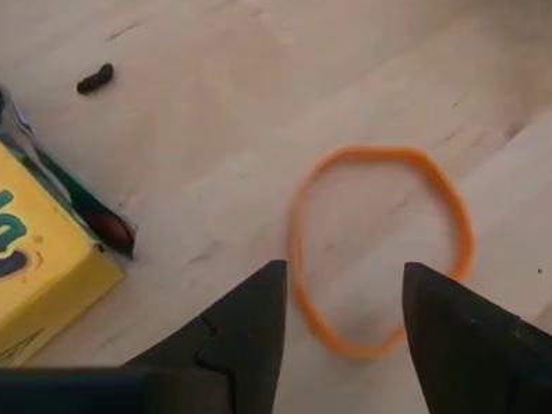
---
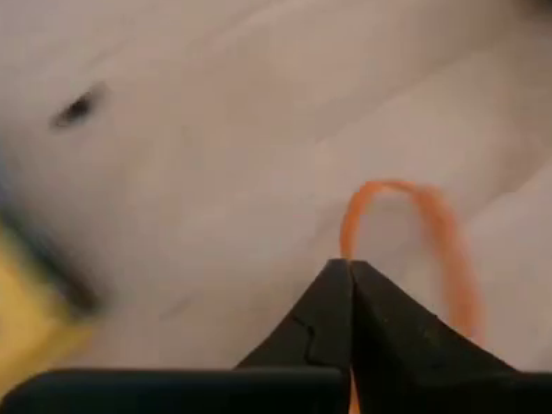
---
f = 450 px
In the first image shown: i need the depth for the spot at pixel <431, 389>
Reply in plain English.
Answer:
It's about 86 mm away.
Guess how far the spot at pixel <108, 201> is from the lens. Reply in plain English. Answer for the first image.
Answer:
126 mm from the camera.
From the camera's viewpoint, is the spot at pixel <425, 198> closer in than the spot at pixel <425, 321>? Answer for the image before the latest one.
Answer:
no
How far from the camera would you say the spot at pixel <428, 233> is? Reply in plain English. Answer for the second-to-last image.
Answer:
About 133 mm.
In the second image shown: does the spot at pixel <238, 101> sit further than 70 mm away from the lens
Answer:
yes
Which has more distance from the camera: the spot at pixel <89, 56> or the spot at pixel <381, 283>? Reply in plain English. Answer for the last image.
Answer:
The spot at pixel <89, 56>.
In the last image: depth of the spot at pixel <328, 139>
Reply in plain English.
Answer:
Looks like 141 mm.
